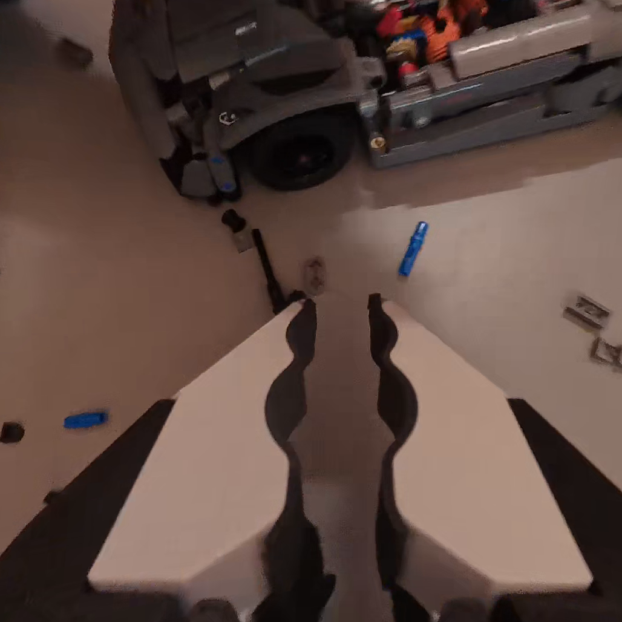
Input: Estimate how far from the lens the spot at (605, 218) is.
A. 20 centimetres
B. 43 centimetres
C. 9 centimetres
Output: A. 20 centimetres
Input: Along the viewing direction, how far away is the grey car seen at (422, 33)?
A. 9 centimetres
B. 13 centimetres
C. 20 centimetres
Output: C. 20 centimetres
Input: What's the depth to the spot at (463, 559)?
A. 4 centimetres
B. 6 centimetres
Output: B. 6 centimetres
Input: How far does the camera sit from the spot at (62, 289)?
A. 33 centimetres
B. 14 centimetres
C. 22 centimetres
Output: C. 22 centimetres
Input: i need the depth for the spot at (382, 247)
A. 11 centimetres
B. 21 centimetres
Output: B. 21 centimetres
